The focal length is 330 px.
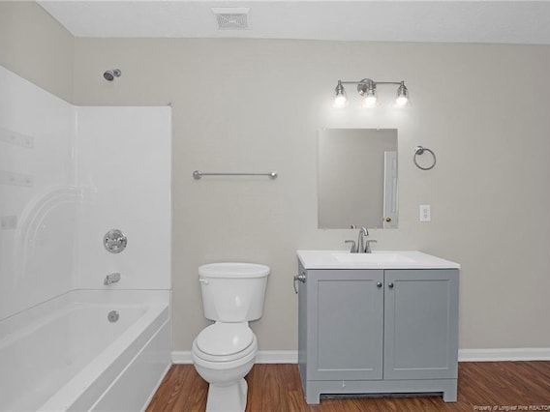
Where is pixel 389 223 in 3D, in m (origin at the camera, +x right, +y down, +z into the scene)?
(0.84, 0.13, 2.45)

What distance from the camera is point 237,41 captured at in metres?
2.40

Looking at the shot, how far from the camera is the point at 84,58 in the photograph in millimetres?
2362

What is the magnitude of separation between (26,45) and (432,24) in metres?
2.53

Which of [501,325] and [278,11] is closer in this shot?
[278,11]

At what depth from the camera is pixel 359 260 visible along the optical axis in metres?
2.09

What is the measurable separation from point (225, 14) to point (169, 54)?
55cm

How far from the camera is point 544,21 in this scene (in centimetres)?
221

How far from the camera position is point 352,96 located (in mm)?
2446

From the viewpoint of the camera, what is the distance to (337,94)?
7.63ft

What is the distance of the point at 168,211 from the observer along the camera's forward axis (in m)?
2.37

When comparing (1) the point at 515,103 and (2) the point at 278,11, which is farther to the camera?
(1) the point at 515,103

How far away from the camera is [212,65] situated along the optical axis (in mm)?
2399

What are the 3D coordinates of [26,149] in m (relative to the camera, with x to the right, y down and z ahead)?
(-1.41, -0.32, 1.84)

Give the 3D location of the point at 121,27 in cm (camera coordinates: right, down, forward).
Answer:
(-106, -123, 225)

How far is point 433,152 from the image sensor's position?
2471mm

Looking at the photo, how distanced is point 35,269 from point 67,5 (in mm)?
1622

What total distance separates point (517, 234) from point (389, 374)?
1488 millimetres

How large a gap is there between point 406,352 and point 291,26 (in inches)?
86.6

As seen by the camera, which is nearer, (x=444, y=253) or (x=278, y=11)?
(x=278, y=11)

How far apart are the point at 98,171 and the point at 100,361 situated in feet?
4.58
